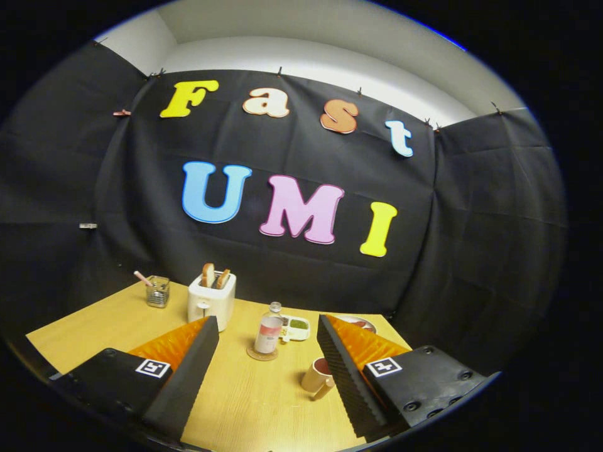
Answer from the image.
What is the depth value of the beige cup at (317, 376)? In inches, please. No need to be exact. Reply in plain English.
The camera sees the beige cup at (317, 376) at a depth of 12 inches.
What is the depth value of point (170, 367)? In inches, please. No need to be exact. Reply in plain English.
The camera sees point (170, 367) at a depth of 2 inches.
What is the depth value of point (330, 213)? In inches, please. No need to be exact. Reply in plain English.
The camera sees point (330, 213) at a depth of 37 inches.
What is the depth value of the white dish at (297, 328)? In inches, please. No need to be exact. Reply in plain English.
The camera sees the white dish at (297, 328) at a depth of 25 inches.
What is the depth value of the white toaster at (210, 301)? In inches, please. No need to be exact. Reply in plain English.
The camera sees the white toaster at (210, 301) at a depth of 19 inches.
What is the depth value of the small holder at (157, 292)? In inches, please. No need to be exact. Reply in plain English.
The camera sees the small holder at (157, 292) at a depth of 21 inches.
